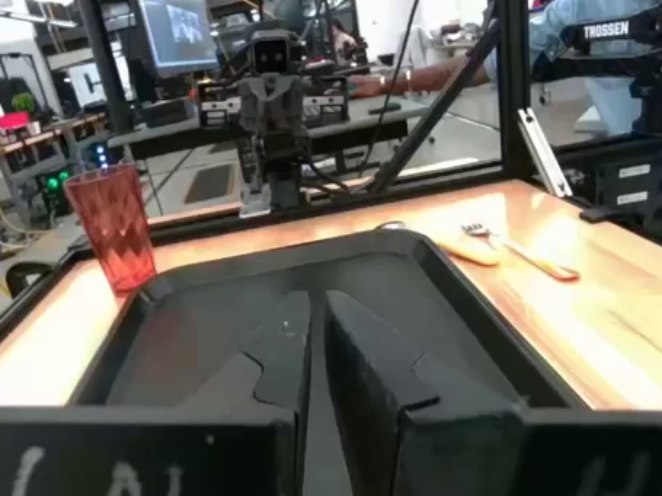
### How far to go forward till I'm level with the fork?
Approx. 306 mm

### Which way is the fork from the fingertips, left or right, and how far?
Right 266 mm

